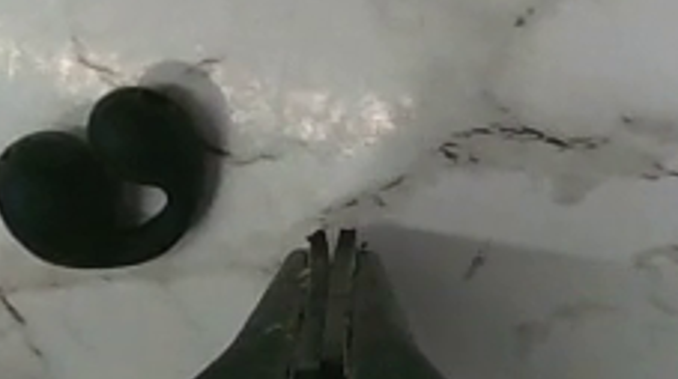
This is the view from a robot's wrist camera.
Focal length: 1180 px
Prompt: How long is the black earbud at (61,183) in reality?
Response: about 2.8 cm

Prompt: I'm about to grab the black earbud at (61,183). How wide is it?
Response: about 1.9 cm

